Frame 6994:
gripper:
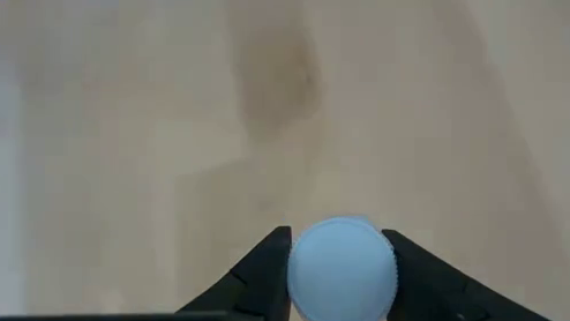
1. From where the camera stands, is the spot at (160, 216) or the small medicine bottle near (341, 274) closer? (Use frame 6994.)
small medicine bottle near (341, 274)
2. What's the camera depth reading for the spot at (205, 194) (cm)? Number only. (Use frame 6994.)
20.9
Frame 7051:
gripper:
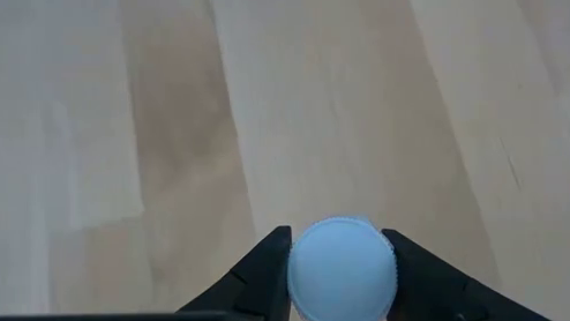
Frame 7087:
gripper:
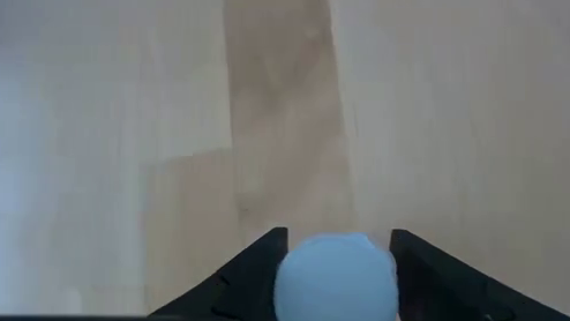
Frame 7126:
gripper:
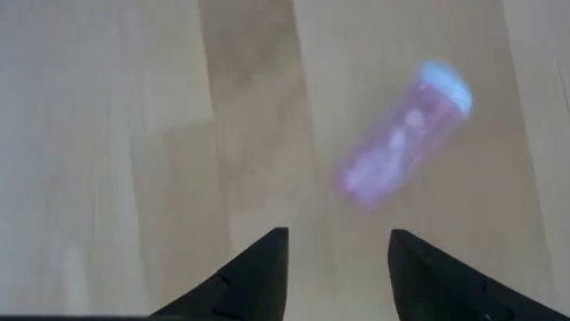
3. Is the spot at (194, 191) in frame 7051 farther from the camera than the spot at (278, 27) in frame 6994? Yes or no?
No.
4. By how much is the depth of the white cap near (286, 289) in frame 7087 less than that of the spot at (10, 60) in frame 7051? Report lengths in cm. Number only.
12.0
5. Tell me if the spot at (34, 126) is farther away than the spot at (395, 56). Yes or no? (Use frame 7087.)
Yes.
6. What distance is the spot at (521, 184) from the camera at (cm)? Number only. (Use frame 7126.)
15.6
